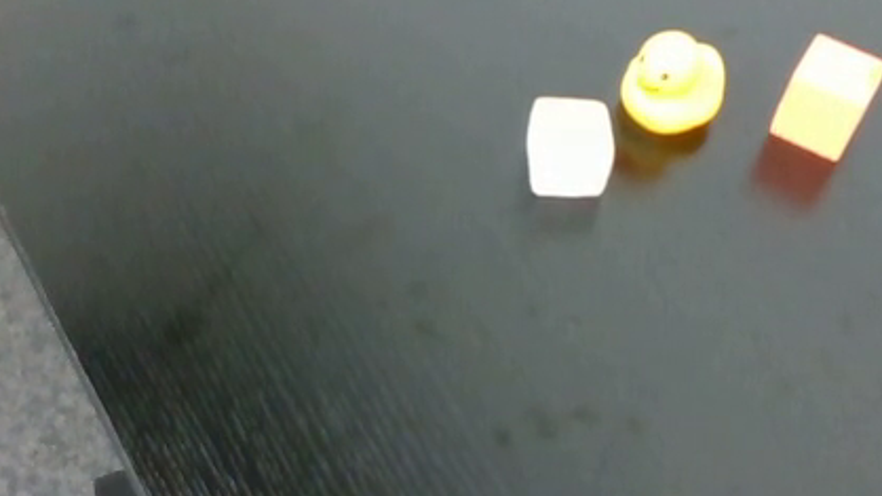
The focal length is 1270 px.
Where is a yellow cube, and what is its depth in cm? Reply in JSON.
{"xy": [836, 77], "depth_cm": 58.6}
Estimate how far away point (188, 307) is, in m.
0.513
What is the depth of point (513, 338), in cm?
52.2
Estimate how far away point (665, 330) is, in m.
0.535
